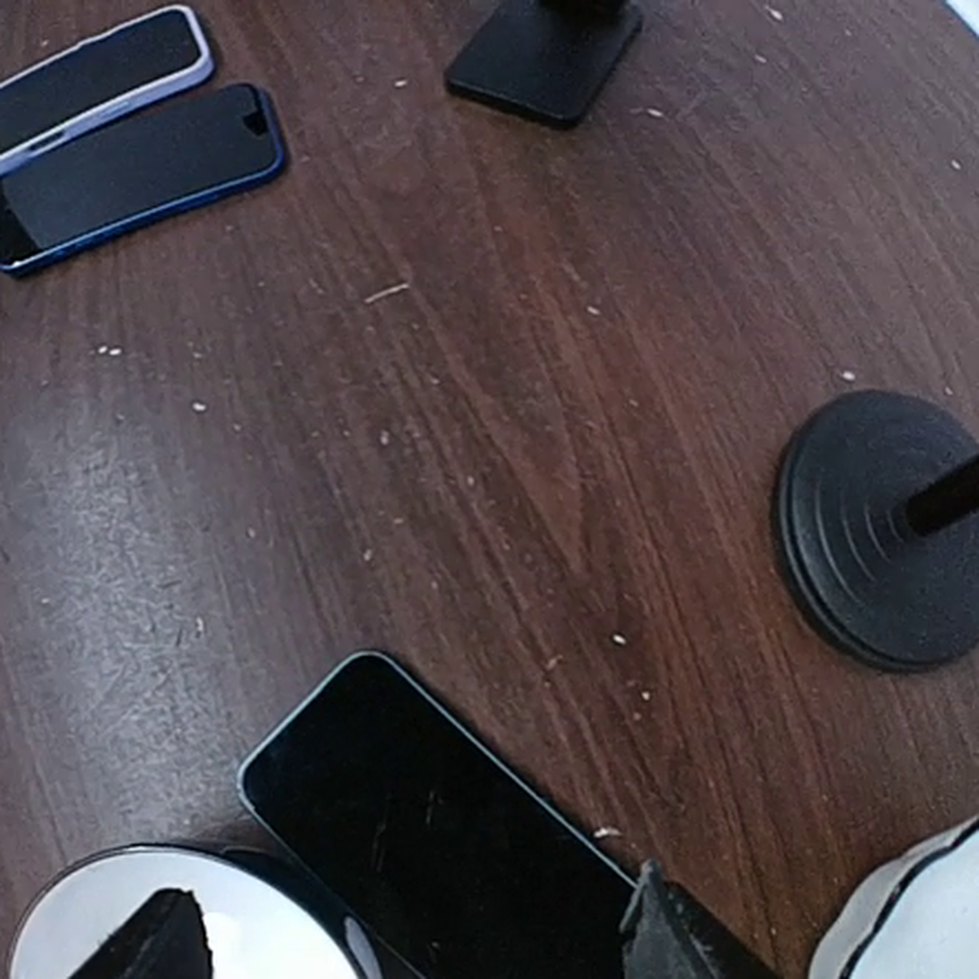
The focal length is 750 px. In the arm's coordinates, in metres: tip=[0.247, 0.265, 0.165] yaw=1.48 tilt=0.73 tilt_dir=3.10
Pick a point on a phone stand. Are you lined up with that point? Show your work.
Phone stand: pixel (539, 60)
Going straight down, the gripper lands at: (438, 833)
Gap right in the image ≈ 0.063 m
Gap up in the image ≈ 0.341 m
Image right, in the arm's axes = (cos(yaw), sin(yaw)) = (cos(1.48), sin(1.48)) = (0.091, 0.996)
Image up, in the arm's axes = (-sin(yaw), cos(yaw)) = (-0.996, 0.091)
Move = gap right · image right + gap up · image up = 0.063 · (0.091, 0.996) + 0.341 · (-0.996, 0.091) = (-0.334, 0.094) m
New position = tip + move = (0.247, 0.265) + (-0.334, 0.094) = (-0.087, 0.359) m
Length of the move = √((-0.334)² + 0.094²) = 0.347 m
Lined up (within 0.02 m)? 0.347 ≥ 0.02, so no
